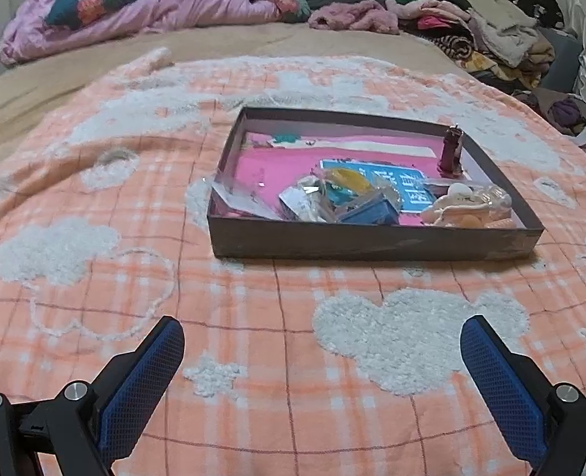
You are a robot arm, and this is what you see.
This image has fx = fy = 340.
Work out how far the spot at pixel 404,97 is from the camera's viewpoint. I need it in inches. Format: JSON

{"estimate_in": 24}

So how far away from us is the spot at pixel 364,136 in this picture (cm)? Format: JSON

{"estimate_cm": 43}

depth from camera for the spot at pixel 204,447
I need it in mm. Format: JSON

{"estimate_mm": 167}

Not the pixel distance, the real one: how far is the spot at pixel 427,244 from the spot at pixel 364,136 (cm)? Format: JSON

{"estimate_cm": 22}

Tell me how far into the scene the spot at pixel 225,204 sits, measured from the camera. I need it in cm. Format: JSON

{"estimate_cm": 25}

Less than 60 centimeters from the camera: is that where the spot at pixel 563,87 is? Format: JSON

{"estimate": false}

